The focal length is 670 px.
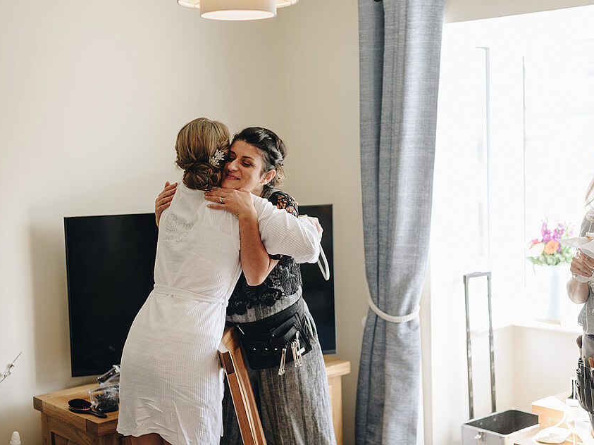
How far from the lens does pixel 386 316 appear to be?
2896 mm

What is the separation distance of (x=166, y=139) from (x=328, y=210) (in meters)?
0.82

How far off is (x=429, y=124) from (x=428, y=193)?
0.95 ft

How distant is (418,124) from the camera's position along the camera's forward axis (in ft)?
9.13

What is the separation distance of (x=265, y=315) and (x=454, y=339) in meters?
1.28

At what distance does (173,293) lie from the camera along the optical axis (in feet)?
6.41

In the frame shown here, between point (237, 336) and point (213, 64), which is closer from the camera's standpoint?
point (237, 336)

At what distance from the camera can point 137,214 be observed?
2723 millimetres

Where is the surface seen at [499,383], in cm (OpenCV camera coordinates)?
(103, 82, 338)

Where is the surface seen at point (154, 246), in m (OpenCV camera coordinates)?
(-0.59, 0.10, 2.75)

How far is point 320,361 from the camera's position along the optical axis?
2.26 metres

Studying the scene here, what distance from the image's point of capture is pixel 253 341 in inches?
83.5

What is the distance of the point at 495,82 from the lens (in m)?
3.33

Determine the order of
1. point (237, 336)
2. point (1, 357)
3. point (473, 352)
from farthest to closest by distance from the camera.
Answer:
point (473, 352) → point (1, 357) → point (237, 336)

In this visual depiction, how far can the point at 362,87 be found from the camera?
2.92 m

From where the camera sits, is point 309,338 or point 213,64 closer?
point 309,338

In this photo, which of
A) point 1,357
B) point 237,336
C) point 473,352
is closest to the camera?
point 237,336

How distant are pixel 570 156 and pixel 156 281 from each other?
7.50 ft

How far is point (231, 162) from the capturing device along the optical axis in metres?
2.05

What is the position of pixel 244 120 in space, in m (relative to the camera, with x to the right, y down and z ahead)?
(-0.27, -0.52, 3.41)

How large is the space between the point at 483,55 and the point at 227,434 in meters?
2.17

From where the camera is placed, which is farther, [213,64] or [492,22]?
[213,64]

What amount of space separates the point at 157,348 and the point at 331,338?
1354 millimetres
